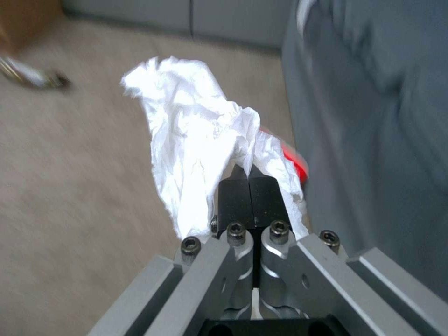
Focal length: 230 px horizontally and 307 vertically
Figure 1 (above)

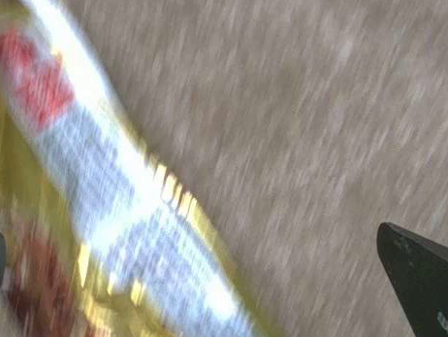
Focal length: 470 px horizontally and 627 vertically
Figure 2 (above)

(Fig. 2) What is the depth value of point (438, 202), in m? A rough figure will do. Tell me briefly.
Estimated at 0.21m.

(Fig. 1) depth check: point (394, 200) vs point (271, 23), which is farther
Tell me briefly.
It's point (271, 23).

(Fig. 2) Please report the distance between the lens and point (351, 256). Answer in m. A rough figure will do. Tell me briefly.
Around 0.19m.

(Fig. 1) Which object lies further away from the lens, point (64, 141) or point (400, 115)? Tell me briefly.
Point (64, 141) is deeper.

